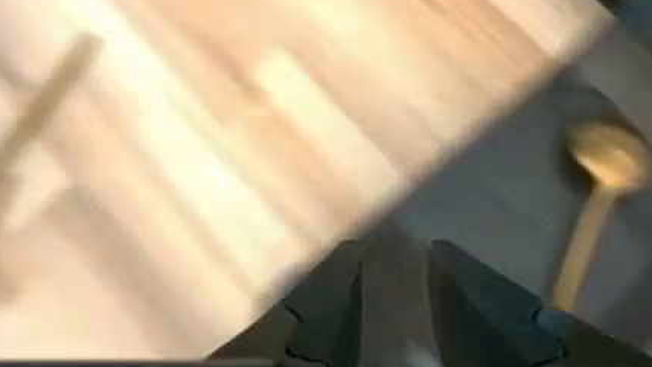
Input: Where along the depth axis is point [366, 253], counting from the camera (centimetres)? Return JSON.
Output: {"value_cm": 23.3}
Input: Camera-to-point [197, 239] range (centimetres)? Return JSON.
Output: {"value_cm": 24.0}
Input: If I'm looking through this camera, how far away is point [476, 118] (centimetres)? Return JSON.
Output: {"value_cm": 23.5}
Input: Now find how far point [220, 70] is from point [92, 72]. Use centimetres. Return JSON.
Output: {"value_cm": 6.4}
